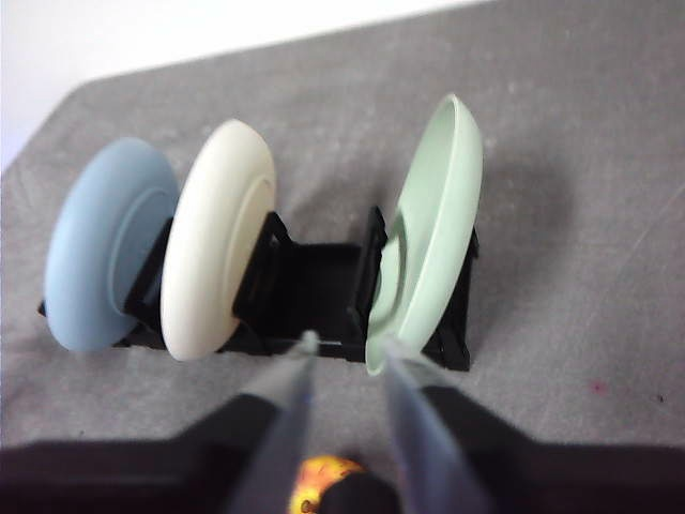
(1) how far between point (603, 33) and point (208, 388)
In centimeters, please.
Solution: 55.7 cm
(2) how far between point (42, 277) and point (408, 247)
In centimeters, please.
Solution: 50.9 cm
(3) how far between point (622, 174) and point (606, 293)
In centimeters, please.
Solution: 12.3 cm
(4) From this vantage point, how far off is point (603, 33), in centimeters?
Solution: 53.3 cm
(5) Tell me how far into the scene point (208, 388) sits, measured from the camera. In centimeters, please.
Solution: 45.0 cm
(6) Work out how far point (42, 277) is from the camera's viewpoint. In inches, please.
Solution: 25.4 in
